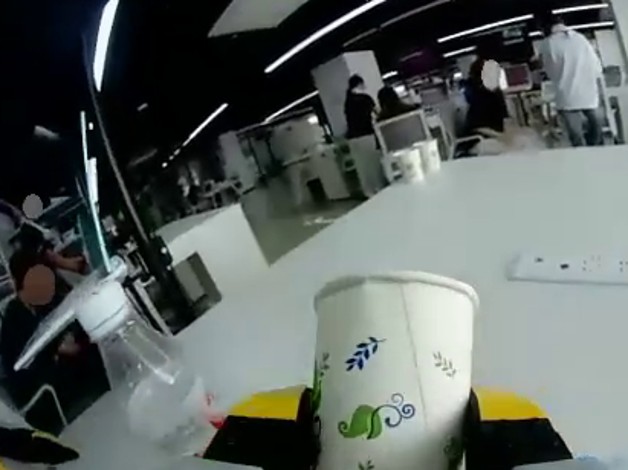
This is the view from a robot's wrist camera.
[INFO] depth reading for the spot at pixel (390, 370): 8.5 centimeters
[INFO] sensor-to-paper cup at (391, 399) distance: 8.1 centimeters
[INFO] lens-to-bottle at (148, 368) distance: 14.2 centimeters
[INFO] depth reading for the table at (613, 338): 15.5 centimeters
